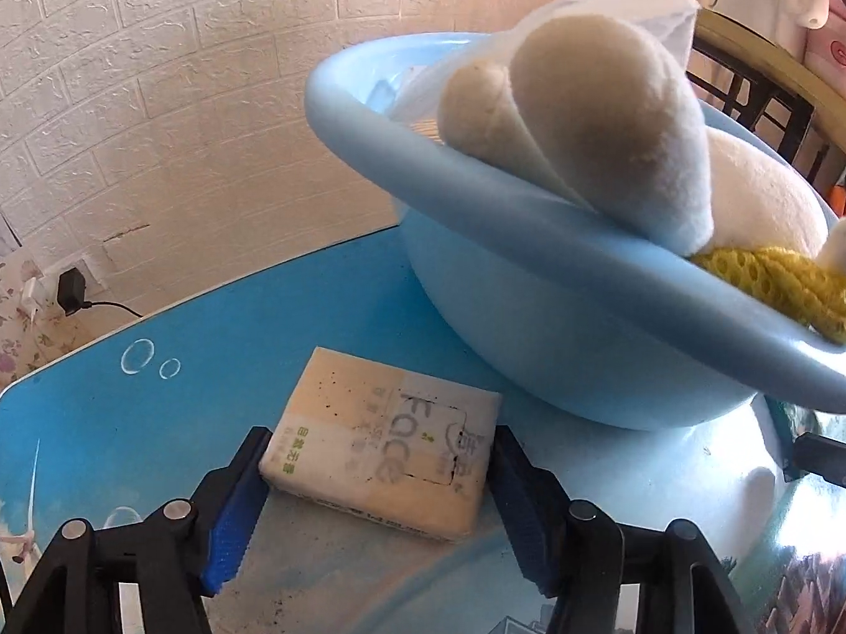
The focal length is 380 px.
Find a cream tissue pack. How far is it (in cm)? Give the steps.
Pixel: (369, 439)
Edges: (281, 417), (487, 471)
Span in the image = sqrt((487 - 281)^2 + (471 - 417)^2) = 213 px
Actual span ≈ 6.0 cm
Distance from the camera = focal length * actual span / span in the image = 380 * 6.0 / 213 = 10.7 cm
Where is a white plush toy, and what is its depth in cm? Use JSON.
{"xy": [593, 114], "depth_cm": 3.1}
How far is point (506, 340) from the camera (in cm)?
10.1
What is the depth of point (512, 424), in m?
0.127
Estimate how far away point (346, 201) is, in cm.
66.5
